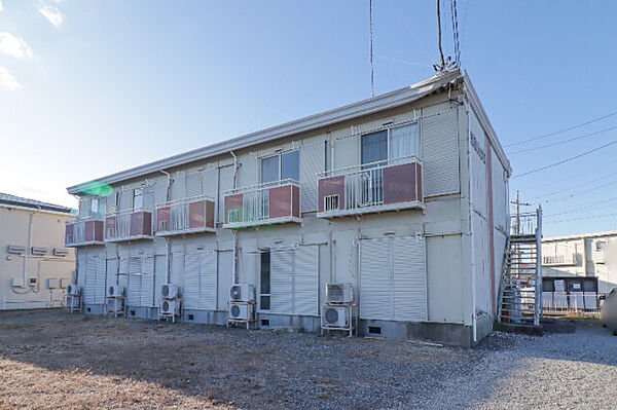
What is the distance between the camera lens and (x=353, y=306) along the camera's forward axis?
38.8 feet

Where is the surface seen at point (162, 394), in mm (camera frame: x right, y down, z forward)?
(-1916, 2491, 5871)

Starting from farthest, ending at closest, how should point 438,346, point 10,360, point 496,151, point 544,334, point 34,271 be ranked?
1. point 34,271
2. point 496,151
3. point 544,334
4. point 438,346
5. point 10,360

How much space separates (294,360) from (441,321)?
3.96m

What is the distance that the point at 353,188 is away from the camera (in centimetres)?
1184

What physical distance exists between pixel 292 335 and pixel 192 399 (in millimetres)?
6565

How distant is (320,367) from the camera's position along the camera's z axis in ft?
25.3

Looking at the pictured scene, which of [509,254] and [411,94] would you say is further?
[509,254]

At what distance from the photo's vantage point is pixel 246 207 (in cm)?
1413

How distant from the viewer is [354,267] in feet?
39.5

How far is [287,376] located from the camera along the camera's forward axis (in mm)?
6984

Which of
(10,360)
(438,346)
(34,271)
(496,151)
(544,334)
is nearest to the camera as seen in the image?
(10,360)

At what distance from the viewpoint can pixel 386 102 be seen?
11.7 metres

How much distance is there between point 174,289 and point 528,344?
11.4 m

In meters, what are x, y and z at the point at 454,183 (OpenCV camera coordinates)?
(3.50, -0.52, 10.71)

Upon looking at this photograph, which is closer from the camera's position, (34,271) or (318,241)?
(318,241)

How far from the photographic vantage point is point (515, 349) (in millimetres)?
9695

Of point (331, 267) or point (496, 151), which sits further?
point (496, 151)

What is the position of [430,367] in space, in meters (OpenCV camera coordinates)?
(2.13, 2.85, 7.81)

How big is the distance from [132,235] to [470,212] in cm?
1293

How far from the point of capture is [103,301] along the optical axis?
64.0 ft

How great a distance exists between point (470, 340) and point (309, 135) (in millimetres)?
7217

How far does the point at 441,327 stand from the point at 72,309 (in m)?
17.3
